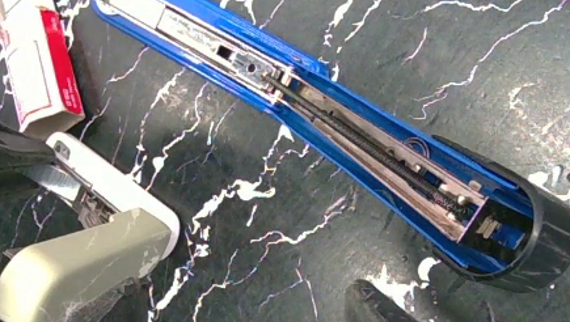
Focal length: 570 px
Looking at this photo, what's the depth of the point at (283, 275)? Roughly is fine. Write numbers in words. Twenty-six centimetres.
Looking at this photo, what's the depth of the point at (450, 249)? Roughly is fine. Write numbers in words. Fourteen centimetres.
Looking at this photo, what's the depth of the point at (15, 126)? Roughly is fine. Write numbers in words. Thirty-six centimetres.
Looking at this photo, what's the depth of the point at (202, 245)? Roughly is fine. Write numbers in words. Twenty-nine centimetres.
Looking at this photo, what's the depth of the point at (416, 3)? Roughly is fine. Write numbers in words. Twenty-five centimetres.
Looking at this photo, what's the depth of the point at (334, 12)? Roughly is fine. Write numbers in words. Twenty-seven centimetres.
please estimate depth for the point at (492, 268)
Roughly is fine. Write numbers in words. Thirteen centimetres.
